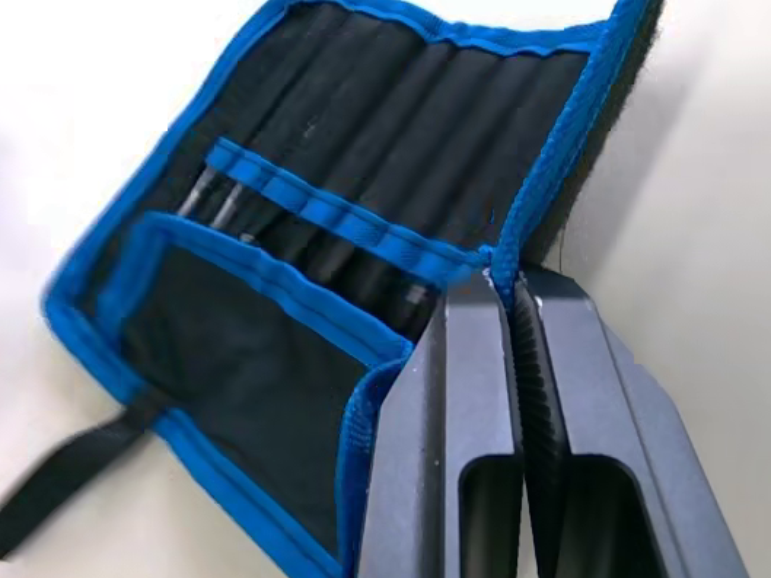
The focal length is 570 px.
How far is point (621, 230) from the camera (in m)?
0.167
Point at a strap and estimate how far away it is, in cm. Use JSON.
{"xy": [89, 452], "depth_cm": 18.4}
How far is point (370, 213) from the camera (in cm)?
17.4
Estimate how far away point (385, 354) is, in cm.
15.6
